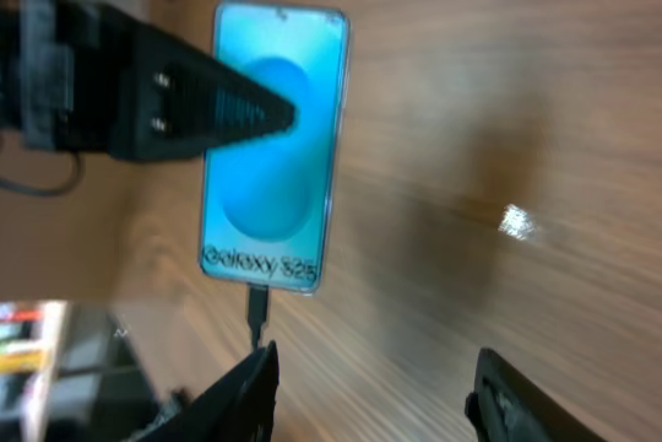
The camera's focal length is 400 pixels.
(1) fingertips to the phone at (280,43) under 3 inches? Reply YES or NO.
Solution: NO
